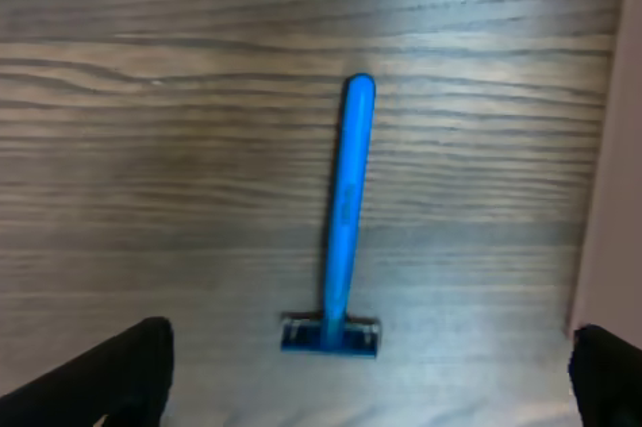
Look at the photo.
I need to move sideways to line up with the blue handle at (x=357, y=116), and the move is 6 millimeters left.
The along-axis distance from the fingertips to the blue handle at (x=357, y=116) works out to 75 millimeters.
